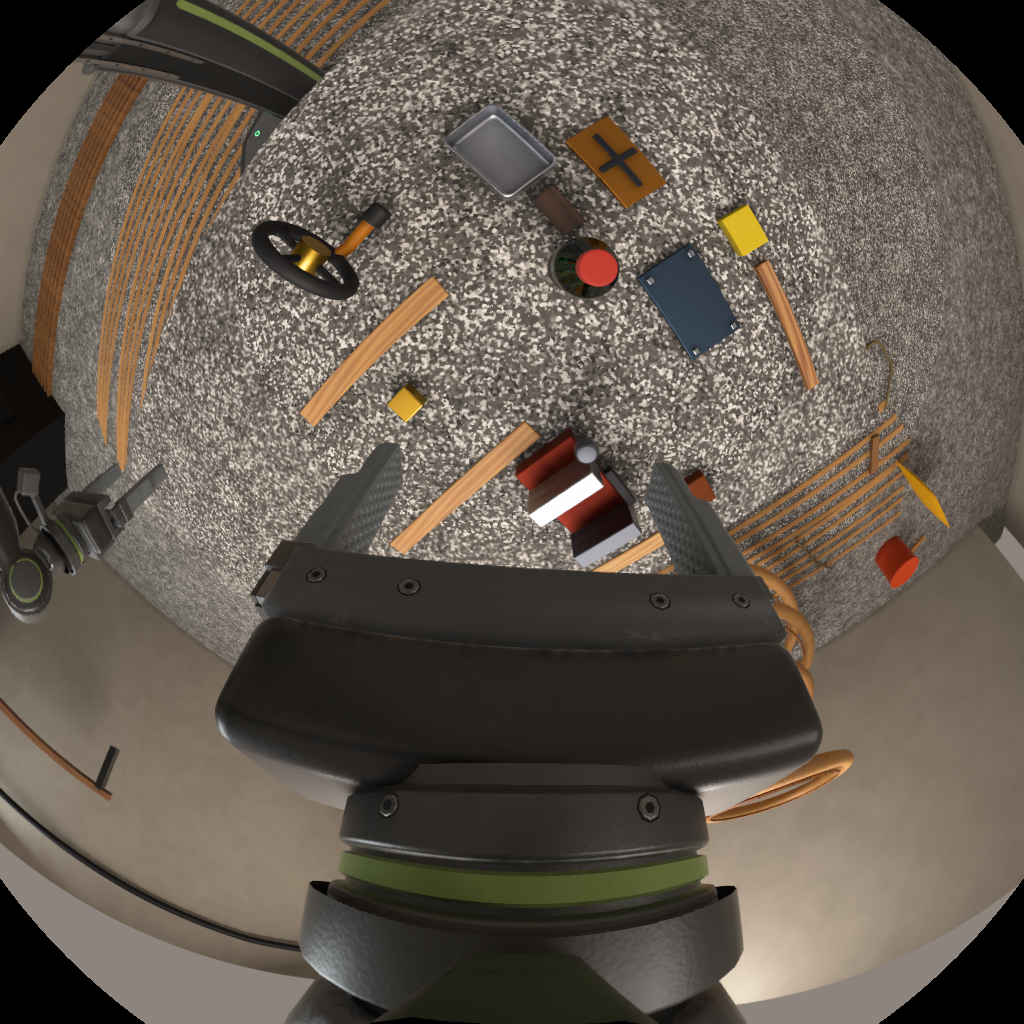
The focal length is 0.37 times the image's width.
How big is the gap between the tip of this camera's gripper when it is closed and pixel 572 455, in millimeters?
309

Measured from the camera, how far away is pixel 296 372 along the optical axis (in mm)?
424

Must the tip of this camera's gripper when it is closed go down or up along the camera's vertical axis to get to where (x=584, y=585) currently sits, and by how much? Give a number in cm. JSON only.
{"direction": "down", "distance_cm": 3.3}

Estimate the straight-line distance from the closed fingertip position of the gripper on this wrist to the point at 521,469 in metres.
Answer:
0.319

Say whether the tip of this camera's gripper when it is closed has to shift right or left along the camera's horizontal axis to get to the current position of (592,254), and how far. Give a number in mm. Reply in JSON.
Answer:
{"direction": "right", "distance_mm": 48}

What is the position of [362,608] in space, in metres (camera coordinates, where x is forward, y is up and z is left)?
(0.066, -0.018, 0.028)

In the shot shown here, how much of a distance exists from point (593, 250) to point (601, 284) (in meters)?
0.025

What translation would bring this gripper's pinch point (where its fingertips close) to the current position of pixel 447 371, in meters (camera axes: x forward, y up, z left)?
(0.264, 0.150, 0.083)

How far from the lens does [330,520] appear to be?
107 millimetres

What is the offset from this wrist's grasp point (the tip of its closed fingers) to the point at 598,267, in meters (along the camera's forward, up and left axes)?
(0.056, 0.150, -0.053)

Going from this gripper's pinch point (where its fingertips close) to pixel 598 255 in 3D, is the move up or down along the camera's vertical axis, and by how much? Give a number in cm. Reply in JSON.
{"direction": "up", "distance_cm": 15.7}

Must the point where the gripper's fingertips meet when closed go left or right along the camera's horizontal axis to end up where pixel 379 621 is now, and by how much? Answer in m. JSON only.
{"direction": "left", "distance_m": 0.030}

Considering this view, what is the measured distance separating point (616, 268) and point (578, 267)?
2.7cm

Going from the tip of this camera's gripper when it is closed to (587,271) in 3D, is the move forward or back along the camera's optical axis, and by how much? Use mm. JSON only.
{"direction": "forward", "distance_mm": 59}

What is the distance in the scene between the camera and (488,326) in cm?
39.3

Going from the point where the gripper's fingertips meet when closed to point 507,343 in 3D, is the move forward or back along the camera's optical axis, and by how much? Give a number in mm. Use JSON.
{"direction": "forward", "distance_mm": 242}

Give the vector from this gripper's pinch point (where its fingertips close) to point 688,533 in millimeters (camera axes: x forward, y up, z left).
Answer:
(-42, -25, -54)

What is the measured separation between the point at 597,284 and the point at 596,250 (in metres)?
0.025

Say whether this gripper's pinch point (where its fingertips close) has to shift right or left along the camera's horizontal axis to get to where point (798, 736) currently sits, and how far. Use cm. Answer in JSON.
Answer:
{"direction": "right", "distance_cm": 4.3}

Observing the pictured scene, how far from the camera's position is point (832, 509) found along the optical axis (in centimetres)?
143.1
